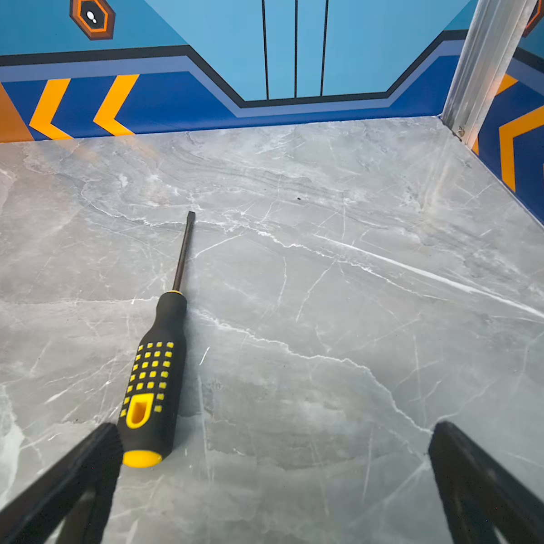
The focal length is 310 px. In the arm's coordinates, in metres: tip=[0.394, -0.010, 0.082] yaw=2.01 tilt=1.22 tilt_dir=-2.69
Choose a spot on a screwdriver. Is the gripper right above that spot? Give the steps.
Screwdriver: pixel (150, 406)
Where the gripper would land: (283, 487)
Gap right in the picture ≈ -0.062 m
Gap up in the picture ≈ 0.027 m
Picture right, in the arm's axes = (cos(yaw), sin(yaw)) = (cos(2.01), sin(2.01)) = (-0.425, 0.905)
Picture up, in the arm's axes = (-sin(yaw), cos(yaw)) = (-0.905, -0.425)
Move = gap right · picture right + gap up · picture up = -0.062 · (-0.425, 0.905) + 0.027 · (-0.905, -0.425) = (0.002, -0.068) m
Goal = tip + move = (0.394, -0.010) + (0.002, -0.068) = (0.396, -0.078) m
Distance to move = √(0.002² + (-0.068)²) = 0.068 m
Lined up (within 0.02 m)? 0.068 ≥ 0.02, so no
